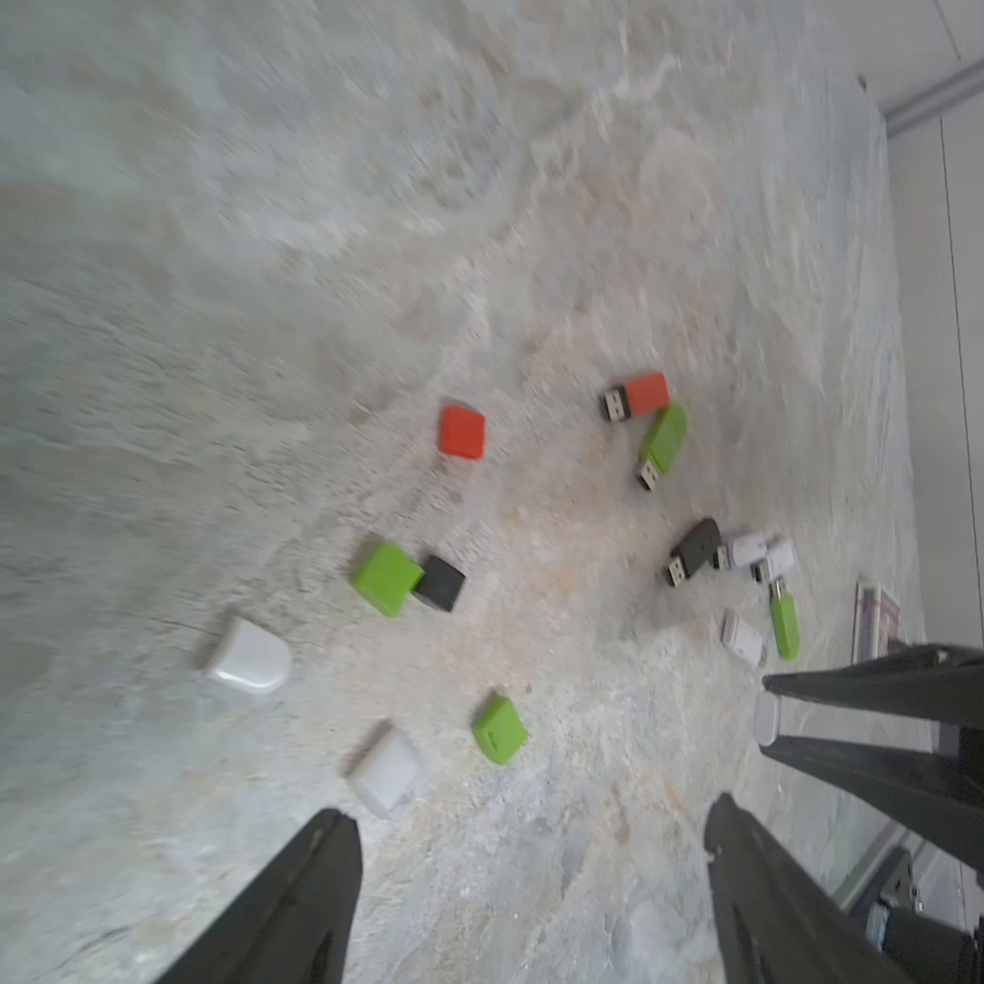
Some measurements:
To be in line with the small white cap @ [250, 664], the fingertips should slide 7.9 cm to the left.
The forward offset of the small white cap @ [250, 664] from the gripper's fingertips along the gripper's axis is 5.6 cm.
